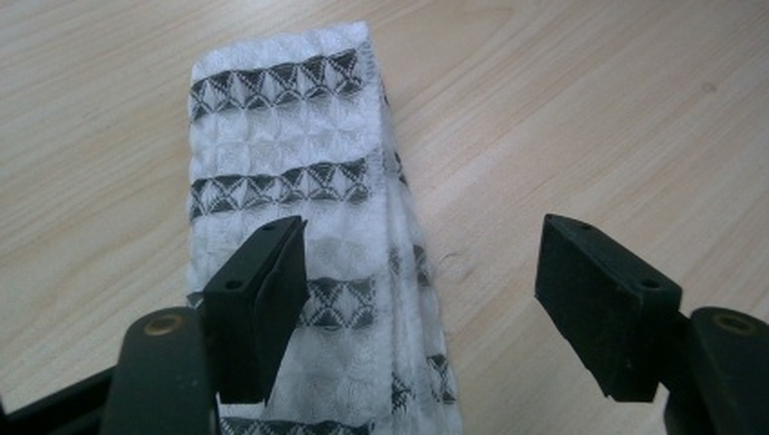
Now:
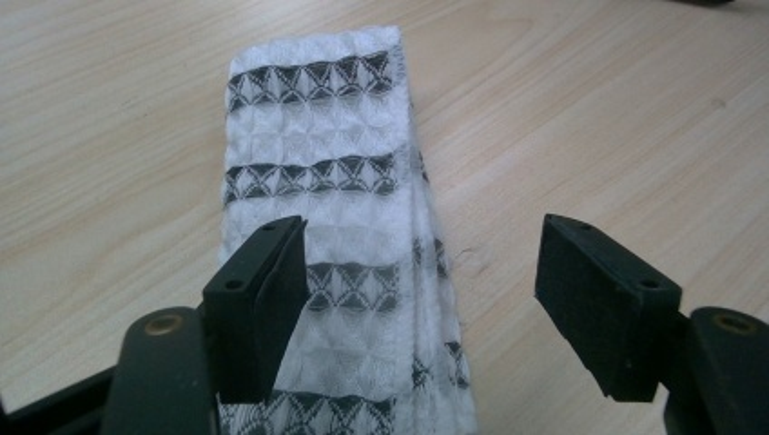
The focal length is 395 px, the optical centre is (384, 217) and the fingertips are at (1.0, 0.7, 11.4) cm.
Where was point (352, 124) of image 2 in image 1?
[322, 128]
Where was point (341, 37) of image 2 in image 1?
[307, 36]
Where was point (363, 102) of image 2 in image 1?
[332, 104]
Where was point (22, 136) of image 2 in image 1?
out of view
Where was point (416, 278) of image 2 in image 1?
[394, 290]
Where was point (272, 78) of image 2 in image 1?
[236, 83]
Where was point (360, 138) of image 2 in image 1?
[330, 143]
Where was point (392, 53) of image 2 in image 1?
[360, 51]
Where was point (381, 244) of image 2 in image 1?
[356, 256]
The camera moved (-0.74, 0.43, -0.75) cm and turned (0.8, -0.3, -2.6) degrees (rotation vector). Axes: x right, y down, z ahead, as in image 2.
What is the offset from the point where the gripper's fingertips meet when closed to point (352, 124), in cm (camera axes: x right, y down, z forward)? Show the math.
Match in image 1: (322, 128)
Lens distortion: small
Corrected for the turn = (322, 128) rotated by (-0.8, 0.3, 2.6) degrees = (328, 131)
Shift in x = 328 − 352 = -24 px
Pixels from centre = 328 − 384 = -56 px
Depth = (focal length × move right − pixels from centre × move ahead) / shift = (395 × (-0.74) − (-56) × (-0.75)) / (-24) = (-292.3 − 42) / (-24) = -334.3 / (-24) = 13.9 cm
Right of the camera = (x − centre x) × depth / focal length = (352 − 384) × 13.9 / 395 = -1.1 cm
Down from the camera = (y − centre y) × depth / focal length = (124 − 217) × 13.9 / 395 = -3.3 cm
From the fingertips = (right, down, depth) − fingertips = (-1.1, -3.3, 13.9) − (1.0, 0.7, 11.4) = (-2.1, -4.0, 2.5) cm
If I closed now, would that point be between the fingertips? no
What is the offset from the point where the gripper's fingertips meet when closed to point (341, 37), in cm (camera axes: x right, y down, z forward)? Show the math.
Match in image 1: (307, 36)
Lens distortion: small
Corrected for the turn = (307, 36) rotated by (-0.8, 0.3, 2.6) degrees = (318, 40)
Shift in x = 318 − 341 = -23 px
Pixels from centre = 318 − 384 = -66 px
Depth = (focal length × move right − pixels from centre × move ahead) / shift = (395 × (-0.74) − (-66) × (-0.75)) / (-23) = (-292.3 − 49.5) / (-23) = -341.8 / (-23) = 14.9 cm
Right of the camera = (x − centre x) × depth / focal length = (341 − 384) × 14.9 / 395 = -1.6 cm
Down from the camera = (y − centre y) × depth / focal length = (37 − 217) × 14.9 / 395 = -6.8 cm
From the fingertips = (right, down, depth) − fingertips = (-1.6, -6.8, 14.9) − (1.0, 0.7, 11.4) = (-2.6, -7.5, 3.5) cm
If I closed now, would that point be between the fingertips? no
